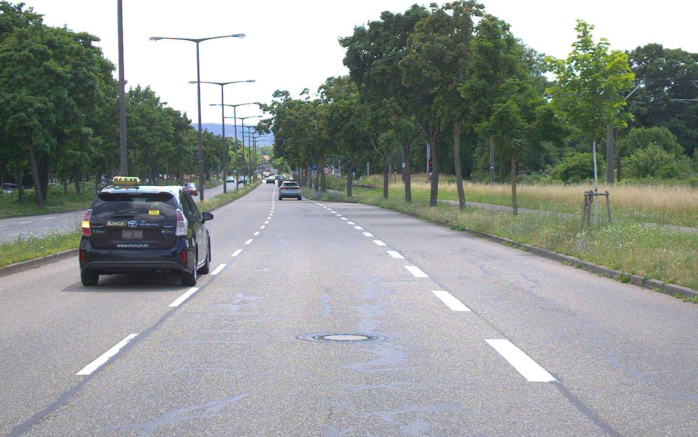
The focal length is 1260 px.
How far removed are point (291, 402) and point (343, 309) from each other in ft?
22.8

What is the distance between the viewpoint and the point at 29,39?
260ft

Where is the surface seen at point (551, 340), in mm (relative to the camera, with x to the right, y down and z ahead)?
(2127, 1267, 13224)

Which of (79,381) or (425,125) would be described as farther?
(425,125)

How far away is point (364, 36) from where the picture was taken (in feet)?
219

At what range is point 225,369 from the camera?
1074 cm

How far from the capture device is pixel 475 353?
1200cm

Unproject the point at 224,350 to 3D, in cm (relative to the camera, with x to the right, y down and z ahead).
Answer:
(-118, 125, 1196)

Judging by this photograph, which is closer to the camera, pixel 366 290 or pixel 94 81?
pixel 366 290

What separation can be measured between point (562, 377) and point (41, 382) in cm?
430

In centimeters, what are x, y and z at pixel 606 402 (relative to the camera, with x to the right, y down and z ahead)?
(192, 136, 939)

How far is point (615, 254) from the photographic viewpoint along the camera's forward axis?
952 inches

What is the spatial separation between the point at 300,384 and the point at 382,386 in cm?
65

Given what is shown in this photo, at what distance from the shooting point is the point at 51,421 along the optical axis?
8.33 metres

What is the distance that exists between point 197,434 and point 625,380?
163 inches

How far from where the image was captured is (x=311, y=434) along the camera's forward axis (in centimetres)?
808

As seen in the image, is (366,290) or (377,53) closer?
(366,290)

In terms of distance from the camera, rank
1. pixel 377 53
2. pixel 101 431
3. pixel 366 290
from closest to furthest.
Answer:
1. pixel 101 431
2. pixel 366 290
3. pixel 377 53

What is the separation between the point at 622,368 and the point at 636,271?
1086 cm

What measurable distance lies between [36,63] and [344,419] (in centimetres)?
7260

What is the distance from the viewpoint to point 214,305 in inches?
644

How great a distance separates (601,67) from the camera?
30758mm

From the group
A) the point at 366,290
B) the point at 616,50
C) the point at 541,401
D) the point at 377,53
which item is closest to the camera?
the point at 541,401
